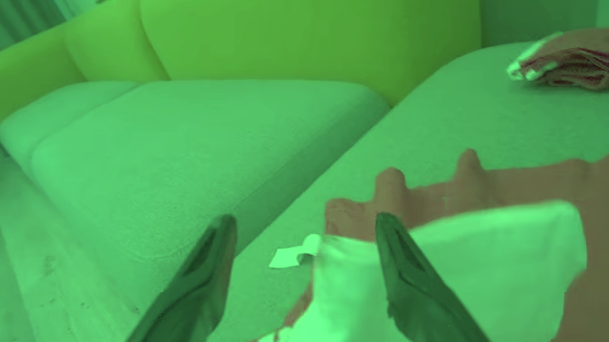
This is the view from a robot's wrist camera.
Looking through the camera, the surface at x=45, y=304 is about 101 cm away.
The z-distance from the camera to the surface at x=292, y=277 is 30 cm.
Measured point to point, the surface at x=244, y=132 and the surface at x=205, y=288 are 58 cm apart.
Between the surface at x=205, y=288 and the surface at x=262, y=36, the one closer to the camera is the surface at x=205, y=288.
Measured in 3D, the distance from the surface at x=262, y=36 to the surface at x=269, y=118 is 37 cm.
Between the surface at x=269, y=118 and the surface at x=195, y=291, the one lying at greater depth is the surface at x=269, y=118.
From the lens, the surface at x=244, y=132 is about 64 cm away.
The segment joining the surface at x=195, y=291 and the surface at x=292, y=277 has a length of 23 cm.
